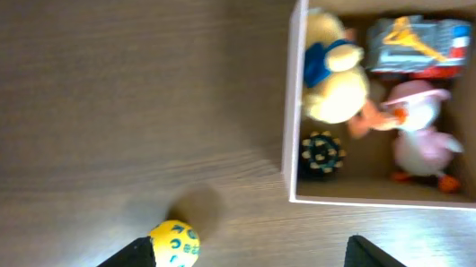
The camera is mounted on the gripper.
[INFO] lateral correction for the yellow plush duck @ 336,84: right
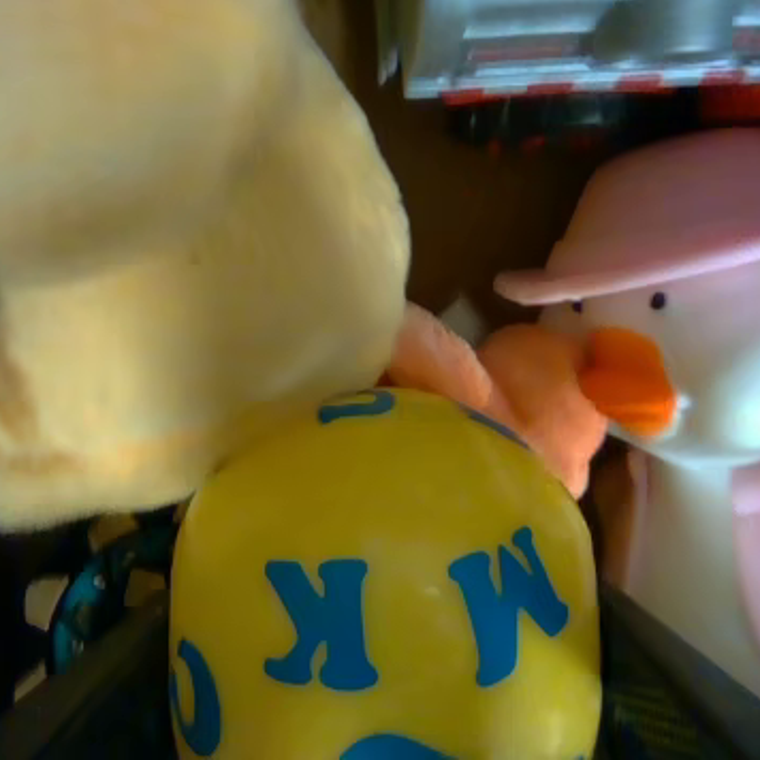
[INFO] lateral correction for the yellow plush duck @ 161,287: left
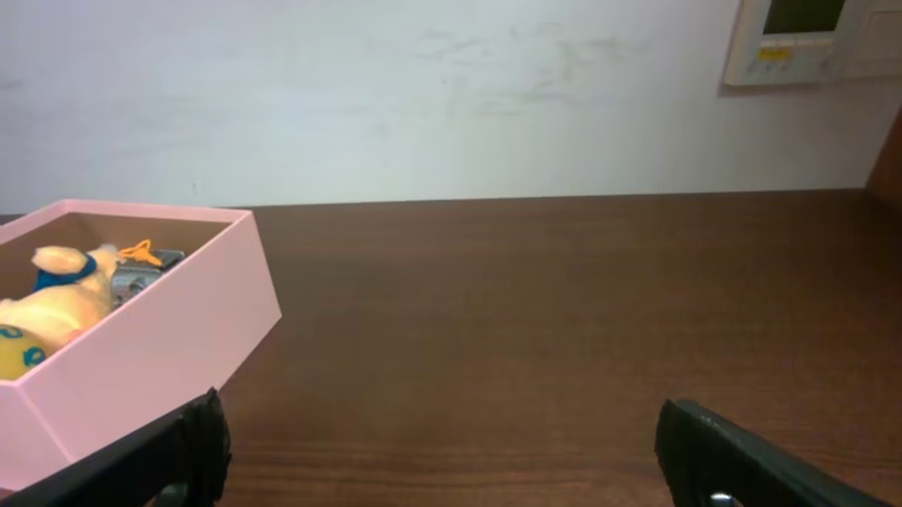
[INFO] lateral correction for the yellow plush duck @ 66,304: left
